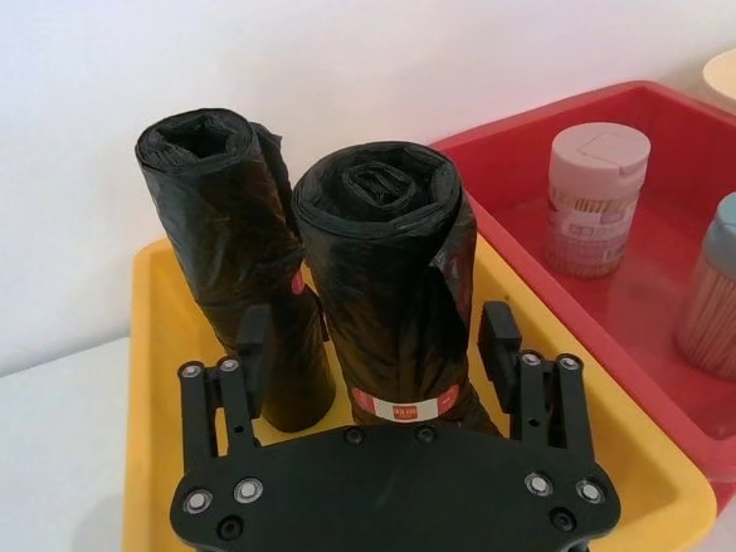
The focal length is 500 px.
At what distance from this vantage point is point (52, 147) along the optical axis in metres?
0.24

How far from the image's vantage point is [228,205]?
171mm

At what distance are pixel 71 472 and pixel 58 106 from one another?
0.19m

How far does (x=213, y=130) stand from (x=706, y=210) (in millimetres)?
312

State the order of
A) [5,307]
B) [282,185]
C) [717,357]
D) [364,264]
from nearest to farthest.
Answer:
[364,264] → [282,185] → [717,357] → [5,307]

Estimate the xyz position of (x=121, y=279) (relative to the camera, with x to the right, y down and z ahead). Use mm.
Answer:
(-147, 2, 292)

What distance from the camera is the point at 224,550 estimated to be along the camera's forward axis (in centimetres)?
9.3

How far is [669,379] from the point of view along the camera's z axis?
257mm

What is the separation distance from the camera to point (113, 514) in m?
0.24

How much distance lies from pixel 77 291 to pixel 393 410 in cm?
22.1

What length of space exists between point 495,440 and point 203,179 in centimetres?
11.9

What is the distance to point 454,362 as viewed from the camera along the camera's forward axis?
160 mm

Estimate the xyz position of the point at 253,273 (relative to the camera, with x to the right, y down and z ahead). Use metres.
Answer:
(-0.045, -0.001, 0.194)

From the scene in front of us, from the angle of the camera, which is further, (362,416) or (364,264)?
(362,416)

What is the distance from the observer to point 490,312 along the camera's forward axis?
167 mm

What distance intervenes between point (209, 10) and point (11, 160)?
4.76 inches

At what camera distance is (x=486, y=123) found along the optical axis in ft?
1.10

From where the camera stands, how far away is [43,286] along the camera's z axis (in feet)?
0.90

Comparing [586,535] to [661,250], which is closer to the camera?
[586,535]

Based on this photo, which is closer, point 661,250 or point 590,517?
point 590,517

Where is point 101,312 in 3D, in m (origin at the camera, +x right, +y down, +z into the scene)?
(-0.164, 0.022, 0.300)

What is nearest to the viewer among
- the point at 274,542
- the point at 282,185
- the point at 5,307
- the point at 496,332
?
the point at 274,542

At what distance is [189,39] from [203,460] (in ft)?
0.67
